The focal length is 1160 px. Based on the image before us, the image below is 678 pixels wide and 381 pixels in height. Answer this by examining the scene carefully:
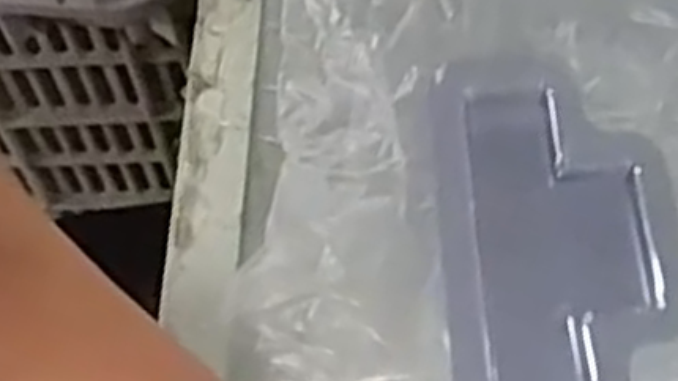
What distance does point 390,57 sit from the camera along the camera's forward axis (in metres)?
0.415

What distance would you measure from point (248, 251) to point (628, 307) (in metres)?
0.125

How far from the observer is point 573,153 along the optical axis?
39.6 centimetres

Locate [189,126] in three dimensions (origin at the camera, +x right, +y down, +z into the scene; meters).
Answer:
(-0.054, -0.023, 0.426)

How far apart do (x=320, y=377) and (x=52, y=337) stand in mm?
88

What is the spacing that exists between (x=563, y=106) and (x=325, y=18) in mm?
93

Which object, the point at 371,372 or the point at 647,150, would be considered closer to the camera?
the point at 371,372

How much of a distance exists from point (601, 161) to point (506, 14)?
76mm

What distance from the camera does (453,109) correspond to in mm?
404

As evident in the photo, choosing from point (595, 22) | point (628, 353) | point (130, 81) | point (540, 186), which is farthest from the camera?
point (130, 81)

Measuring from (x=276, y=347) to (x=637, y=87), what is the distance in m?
0.165

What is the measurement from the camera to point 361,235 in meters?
0.371

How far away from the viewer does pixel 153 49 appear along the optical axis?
83.5 cm

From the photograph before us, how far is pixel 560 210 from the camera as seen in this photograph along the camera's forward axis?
0.386 meters

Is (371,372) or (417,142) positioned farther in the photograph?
(417,142)

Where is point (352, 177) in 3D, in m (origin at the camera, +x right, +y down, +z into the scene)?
(0.005, -0.004, 0.386)

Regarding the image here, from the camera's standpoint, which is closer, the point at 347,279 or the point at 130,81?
the point at 347,279

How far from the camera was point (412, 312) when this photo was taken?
1.192ft

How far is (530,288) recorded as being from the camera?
37.0 cm

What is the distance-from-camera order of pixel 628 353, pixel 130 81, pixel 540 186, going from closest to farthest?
pixel 628 353 < pixel 540 186 < pixel 130 81

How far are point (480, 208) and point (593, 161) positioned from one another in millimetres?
44

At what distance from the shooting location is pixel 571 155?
0.396m

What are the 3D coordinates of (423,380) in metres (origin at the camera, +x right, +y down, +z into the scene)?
(0.026, 0.058, 0.357)
